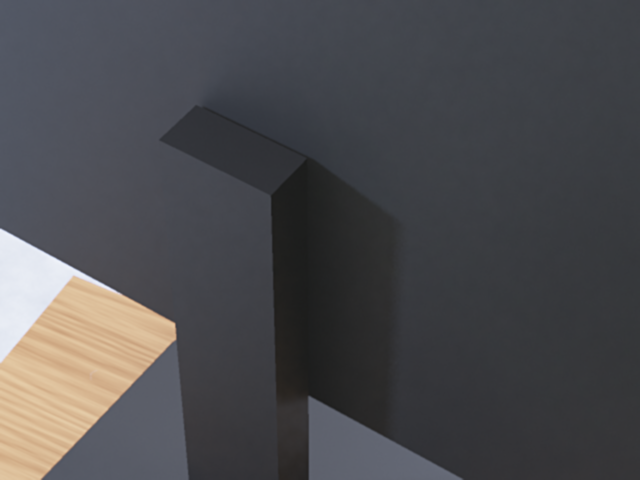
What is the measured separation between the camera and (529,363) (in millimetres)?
724

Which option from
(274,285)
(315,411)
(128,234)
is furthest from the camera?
(315,411)

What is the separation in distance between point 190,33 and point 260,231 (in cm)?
8.3

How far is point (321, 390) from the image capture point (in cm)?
82.8

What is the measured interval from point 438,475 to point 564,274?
293 mm

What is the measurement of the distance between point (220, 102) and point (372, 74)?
8.8 cm

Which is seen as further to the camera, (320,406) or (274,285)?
(320,406)

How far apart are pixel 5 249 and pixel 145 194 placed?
4.793 ft

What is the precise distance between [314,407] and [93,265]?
0.165m

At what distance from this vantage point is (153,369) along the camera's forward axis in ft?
3.266

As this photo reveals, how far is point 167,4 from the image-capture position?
2.348 ft

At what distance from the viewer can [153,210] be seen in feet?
2.675

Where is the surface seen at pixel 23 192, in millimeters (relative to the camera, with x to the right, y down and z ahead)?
(-142, -23, 873)

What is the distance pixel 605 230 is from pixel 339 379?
0.199 m

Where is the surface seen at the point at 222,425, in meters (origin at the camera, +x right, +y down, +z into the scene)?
(-0.045, 0.086, 0.845)

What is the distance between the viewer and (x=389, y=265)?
0.738 metres

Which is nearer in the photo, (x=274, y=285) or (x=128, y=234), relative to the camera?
(x=274, y=285)

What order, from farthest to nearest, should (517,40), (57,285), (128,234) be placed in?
1. (57,285)
2. (128,234)
3. (517,40)

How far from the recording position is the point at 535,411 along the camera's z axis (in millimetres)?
742

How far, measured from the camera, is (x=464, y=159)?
67.0 cm

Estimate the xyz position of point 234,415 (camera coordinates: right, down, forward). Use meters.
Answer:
(-0.039, 0.080, 0.833)

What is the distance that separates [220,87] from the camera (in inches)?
28.72

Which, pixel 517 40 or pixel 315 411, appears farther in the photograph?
pixel 315 411
